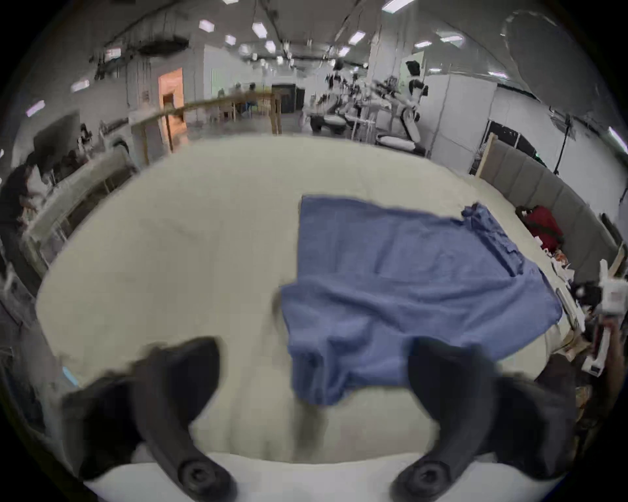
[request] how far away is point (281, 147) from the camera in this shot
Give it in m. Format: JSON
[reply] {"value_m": 0.711}
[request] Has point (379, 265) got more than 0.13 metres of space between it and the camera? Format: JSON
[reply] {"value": true}
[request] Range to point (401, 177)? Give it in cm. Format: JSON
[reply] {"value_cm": 57.2}
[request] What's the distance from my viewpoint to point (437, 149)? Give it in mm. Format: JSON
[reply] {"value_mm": 2516}
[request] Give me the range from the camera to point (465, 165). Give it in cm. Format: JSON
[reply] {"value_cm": 201.3}
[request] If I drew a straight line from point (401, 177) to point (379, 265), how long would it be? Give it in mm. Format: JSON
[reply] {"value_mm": 462}
